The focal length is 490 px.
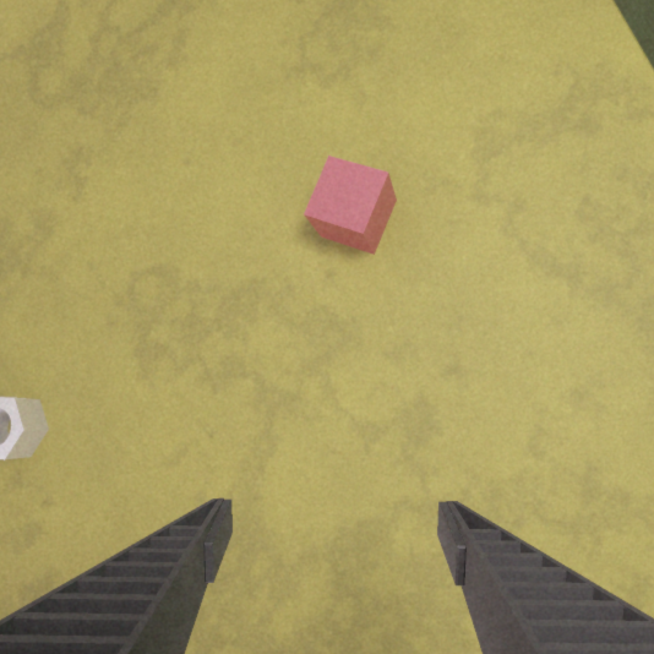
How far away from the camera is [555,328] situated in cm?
26.3

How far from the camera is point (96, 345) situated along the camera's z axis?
0.336 metres

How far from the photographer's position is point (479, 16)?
305 millimetres

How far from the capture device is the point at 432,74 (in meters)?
0.307

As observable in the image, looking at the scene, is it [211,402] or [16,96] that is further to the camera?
[16,96]

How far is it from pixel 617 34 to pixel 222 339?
0.960 ft

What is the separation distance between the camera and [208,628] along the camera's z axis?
284 mm

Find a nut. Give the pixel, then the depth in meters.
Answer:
[22,426], 0.316 meters

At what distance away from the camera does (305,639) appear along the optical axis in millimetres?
269

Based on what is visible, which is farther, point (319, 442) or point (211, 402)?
point (211, 402)

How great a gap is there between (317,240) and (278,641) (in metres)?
0.230

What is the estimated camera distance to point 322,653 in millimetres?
266

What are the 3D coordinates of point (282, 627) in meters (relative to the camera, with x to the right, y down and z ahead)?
(-0.025, 0.166, 0.274)

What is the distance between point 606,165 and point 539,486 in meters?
0.177

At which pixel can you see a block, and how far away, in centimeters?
[352, 203], 26.7 centimeters

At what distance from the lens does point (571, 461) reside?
251 mm

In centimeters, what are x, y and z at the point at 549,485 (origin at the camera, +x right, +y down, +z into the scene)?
(11.3, 8.1, 25.1)

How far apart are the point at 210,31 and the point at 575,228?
28.5cm

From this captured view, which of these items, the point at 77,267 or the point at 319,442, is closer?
the point at 319,442
